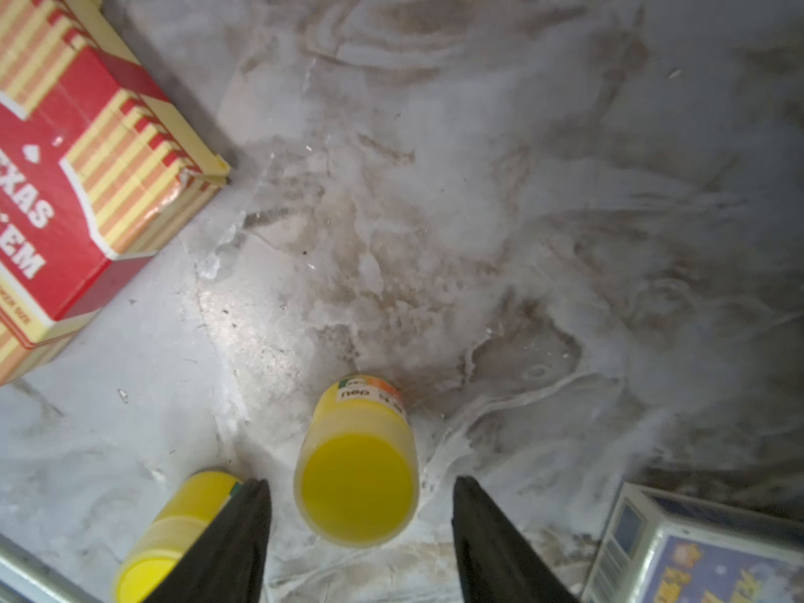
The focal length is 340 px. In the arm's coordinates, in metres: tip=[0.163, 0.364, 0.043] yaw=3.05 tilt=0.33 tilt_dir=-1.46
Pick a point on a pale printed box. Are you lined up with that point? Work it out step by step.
Pale printed box: at (724, 551)
Spot straight below the gripper: (364, 495)
Offset right in the image ≈ 0.109 m
Offset up in the image ≈ -0.021 m
Image right, in the arm's axes = (cos(yaw), sin(yaw)) = (cos(3.05), sin(3.05)) = (-0.996, 0.091)
Image up, in the arm's axes = (-sin(yaw), cos(yaw)) = (-0.091, -0.996)
Move = offset right × image right + offset up × image up = 0.109 × (-0.996, 0.091) + (-0.021) × (-0.091, -0.996) = (-0.107, 0.031) m
Goal = tip + move = (0.163, 0.364) + (-0.107, 0.031) = (0.056, 0.395) m
Length of the move = √((-0.107)² + 0.031²) = 0.111 m
Lined up (within 0.02 m)? 0.111 ≥ 0.02, so no
